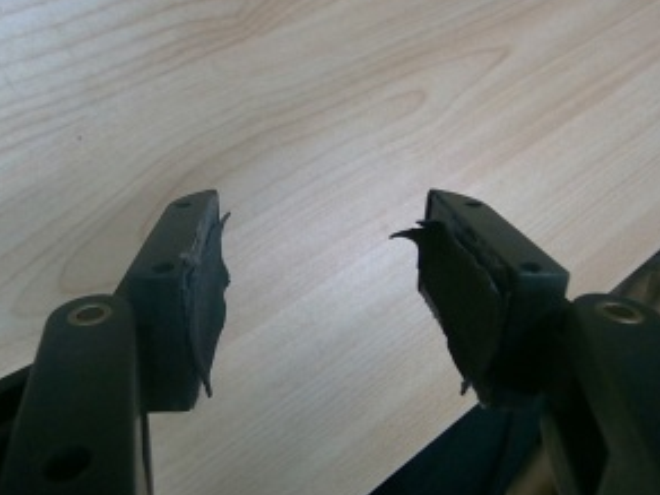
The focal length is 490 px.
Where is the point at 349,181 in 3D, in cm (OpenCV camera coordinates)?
(0.7, -2.5, 19.2)

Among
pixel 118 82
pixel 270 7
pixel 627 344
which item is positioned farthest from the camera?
pixel 270 7

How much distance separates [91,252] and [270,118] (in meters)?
0.078

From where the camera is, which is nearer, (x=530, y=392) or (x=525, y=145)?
(x=530, y=392)

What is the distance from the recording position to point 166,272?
0.078 meters

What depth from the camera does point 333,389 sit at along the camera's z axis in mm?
191

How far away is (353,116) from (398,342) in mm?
92

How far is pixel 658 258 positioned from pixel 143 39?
0.999 feet

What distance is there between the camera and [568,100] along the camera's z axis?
0.236 m

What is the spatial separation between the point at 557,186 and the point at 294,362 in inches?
5.76

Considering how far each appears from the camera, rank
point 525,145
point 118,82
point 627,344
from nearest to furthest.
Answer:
1. point 627,344
2. point 118,82
3. point 525,145

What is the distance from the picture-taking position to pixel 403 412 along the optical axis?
0.670 feet

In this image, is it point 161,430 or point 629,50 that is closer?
point 161,430

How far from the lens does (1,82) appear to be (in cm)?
14.2

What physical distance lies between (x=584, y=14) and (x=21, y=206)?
25.5cm

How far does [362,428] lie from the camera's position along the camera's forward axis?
19.7 cm

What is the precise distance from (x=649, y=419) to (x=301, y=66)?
15.9 cm

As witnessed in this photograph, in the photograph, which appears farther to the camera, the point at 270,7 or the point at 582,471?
the point at 270,7

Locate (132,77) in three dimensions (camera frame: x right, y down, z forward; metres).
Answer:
(-0.066, -0.057, 0.158)

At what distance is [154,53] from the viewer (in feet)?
0.527

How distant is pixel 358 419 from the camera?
0.196m

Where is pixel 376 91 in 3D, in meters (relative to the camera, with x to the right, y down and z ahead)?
(0.018, -0.062, 0.195)

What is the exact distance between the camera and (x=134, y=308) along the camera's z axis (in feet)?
0.251
